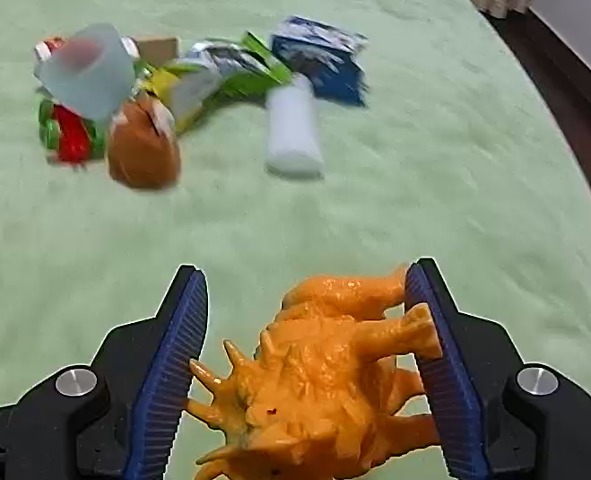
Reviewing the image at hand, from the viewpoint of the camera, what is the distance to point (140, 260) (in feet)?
0.950

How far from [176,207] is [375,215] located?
4.86 inches

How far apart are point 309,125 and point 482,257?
15.0 centimetres

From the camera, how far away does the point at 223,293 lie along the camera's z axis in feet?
0.933

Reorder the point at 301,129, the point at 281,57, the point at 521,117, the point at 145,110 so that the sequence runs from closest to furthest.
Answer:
1. the point at 145,110
2. the point at 301,129
3. the point at 281,57
4. the point at 521,117

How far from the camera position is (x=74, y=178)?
12.94 inches

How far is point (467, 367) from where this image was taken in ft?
0.287

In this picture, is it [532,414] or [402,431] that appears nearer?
[532,414]

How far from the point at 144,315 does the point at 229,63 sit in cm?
21.6

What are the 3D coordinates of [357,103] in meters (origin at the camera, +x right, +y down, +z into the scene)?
(0.052, -0.113, 0.447)

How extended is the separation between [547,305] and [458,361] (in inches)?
10.42

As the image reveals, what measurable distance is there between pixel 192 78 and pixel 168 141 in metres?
0.070

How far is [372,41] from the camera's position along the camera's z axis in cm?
55.8

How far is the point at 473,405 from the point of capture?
8.0 cm

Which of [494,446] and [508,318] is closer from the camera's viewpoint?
[494,446]

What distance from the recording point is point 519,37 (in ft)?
7.225

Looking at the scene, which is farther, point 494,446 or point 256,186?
point 256,186

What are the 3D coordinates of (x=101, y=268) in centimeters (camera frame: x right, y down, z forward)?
(-10.2, 1.8, 28.1)

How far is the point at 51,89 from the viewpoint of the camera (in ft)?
1.114

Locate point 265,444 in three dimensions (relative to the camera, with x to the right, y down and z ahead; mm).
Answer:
(-5, 37, 94)

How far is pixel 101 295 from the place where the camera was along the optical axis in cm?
26.9

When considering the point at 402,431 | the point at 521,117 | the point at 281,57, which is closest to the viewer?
the point at 402,431

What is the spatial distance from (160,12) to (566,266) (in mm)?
468
